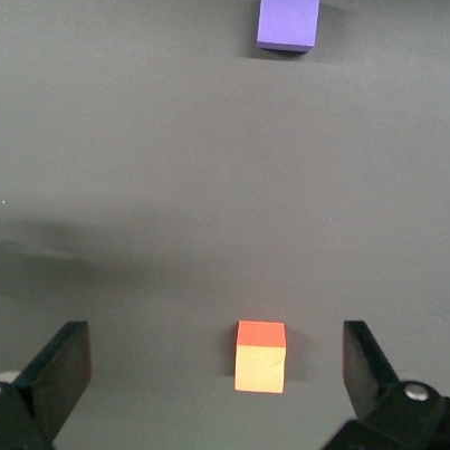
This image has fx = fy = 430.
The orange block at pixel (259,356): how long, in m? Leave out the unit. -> 0.087
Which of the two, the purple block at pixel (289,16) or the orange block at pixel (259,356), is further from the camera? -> orange block
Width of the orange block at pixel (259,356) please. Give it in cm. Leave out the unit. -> 6.2
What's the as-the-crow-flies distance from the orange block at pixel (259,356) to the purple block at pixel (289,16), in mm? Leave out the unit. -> 401
